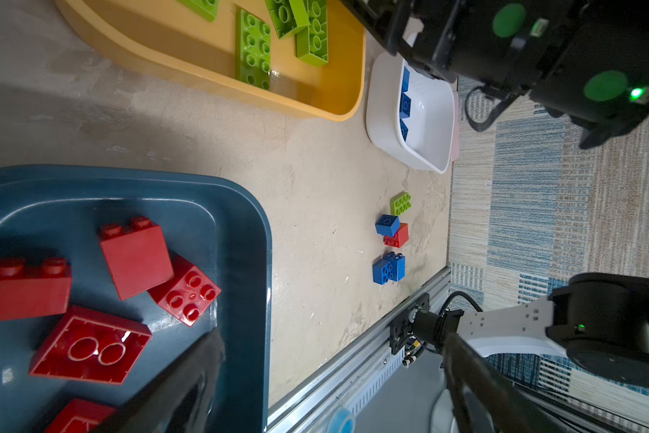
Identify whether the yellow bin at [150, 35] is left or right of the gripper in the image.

Left

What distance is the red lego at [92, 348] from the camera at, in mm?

150 millimetres

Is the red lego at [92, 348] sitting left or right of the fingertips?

Left

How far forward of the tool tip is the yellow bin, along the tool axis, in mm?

148 millimetres

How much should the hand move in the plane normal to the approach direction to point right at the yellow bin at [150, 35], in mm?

Left 135 millimetres and up 115 millimetres

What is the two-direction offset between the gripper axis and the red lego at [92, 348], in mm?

Left 151 millimetres and down 51 millimetres

